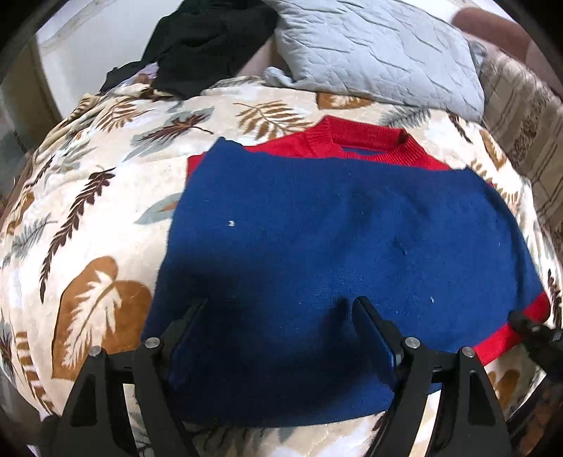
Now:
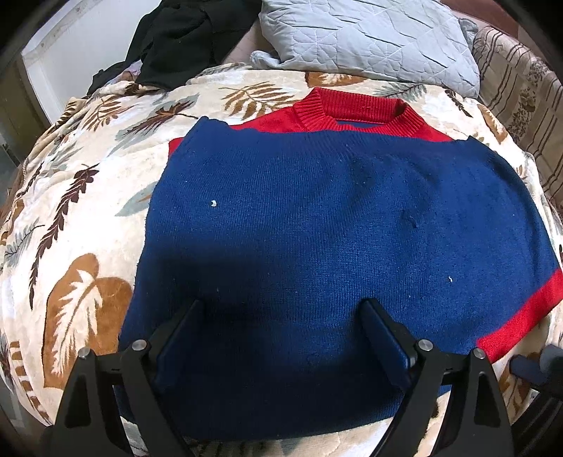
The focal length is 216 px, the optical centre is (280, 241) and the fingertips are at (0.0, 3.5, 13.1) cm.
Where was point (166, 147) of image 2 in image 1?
[183, 161]
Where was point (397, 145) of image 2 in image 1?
[396, 175]
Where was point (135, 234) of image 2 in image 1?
[154, 242]
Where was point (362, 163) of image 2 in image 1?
[363, 193]
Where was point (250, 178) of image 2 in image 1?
[263, 200]
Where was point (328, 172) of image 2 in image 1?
[331, 198]
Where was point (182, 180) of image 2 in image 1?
[201, 198]
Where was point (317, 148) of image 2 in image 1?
[323, 176]
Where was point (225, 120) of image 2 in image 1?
[239, 140]
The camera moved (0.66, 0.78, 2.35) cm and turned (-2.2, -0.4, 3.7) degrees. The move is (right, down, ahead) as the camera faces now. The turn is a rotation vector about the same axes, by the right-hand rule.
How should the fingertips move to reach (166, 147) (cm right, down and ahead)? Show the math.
Match in image 1: (183, 161)
Lens distortion: too large to triangulate
Depth ≈ 20.0 cm
Right of the camera ≈ -12.7 cm
Down from the camera ≈ -10.4 cm
Offset = (right, down, depth) − fingertips = (-12.7, -10.4, 20.0) − (0.0, 3.5, 13.1) = (-12.7, -13.9, 6.9) cm
Between the fingers? no
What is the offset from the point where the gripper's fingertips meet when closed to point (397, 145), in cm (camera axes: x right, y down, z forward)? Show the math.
Match in image 1: (396, 175)
Lens distortion: too large to triangulate
Depth ≈ 17.0 cm
Right of the camera ≈ 11.2 cm
Down from the camera ≈ -9.2 cm
Offset = (right, down, depth) − fingertips = (11.2, -9.2, 17.0) − (0.0, 3.5, 13.1) = (11.2, -12.7, 3.9) cm
Between the fingers? no
